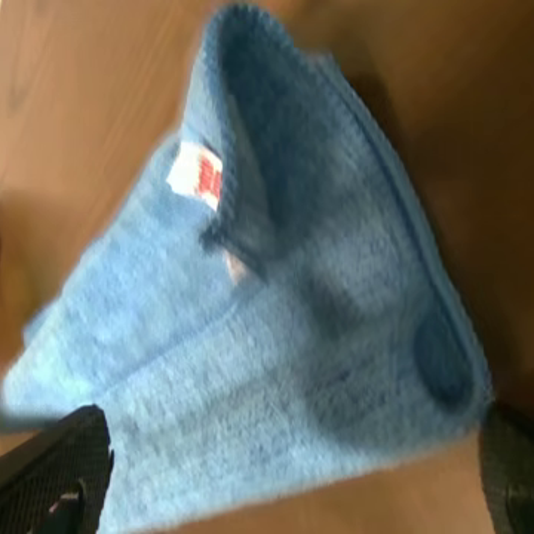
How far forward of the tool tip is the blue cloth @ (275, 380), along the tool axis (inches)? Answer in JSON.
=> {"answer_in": 1.3}
